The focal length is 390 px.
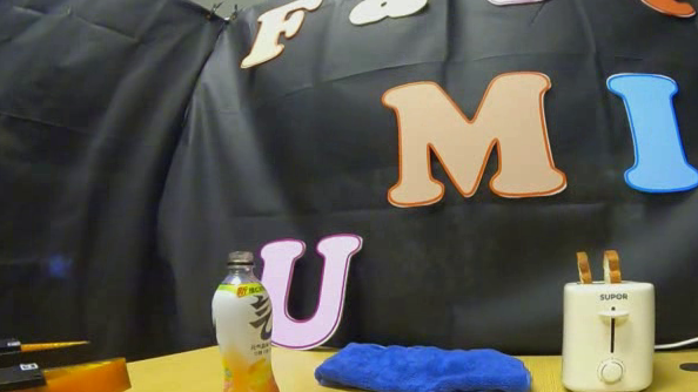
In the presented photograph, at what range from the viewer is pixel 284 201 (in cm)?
104.8

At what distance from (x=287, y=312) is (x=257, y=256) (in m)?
0.202

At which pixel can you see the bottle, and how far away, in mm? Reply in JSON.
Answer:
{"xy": [247, 344], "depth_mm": 345}

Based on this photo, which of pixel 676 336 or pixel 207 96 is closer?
pixel 676 336

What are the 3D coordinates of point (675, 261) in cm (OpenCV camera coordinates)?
(60.7, 10.7, 50.7)

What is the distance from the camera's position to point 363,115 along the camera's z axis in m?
0.965

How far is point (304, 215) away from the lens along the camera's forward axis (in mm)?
1004

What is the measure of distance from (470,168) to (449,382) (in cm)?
51.7

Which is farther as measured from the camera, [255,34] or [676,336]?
[255,34]

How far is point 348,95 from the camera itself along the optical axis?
1.007m

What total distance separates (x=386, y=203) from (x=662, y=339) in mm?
701

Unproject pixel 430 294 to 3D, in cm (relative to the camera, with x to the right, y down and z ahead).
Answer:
(18.0, 24.8, 80.2)

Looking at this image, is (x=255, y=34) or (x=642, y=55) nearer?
(x=642, y=55)

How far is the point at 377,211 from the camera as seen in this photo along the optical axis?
0.894 m

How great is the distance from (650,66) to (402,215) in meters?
0.723

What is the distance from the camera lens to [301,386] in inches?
21.30

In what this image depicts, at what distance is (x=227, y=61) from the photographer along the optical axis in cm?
127.4

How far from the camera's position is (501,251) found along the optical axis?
73.4 centimetres
